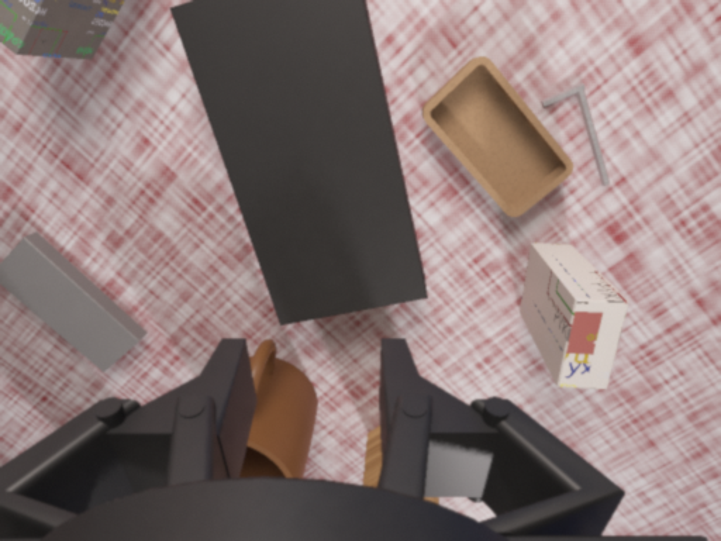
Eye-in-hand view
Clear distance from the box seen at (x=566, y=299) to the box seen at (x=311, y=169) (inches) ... 3in
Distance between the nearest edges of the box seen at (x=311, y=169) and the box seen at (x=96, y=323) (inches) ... 5in
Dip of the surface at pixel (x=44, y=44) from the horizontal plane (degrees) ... 90 degrees
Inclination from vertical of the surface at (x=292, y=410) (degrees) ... 1 degree
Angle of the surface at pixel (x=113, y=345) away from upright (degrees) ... 90 degrees
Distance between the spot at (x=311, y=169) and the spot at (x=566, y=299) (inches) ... 6in
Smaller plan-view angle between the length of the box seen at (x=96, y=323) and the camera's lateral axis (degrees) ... 49 degrees
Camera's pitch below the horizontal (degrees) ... 67 degrees
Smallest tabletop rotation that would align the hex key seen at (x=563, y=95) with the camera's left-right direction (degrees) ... 65 degrees
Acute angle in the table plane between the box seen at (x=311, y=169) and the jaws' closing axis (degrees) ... 76 degrees
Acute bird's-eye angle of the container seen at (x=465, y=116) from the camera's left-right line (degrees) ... 46 degrees
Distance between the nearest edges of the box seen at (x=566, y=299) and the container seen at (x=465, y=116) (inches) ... 1in
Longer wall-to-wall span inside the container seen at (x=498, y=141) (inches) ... 3in
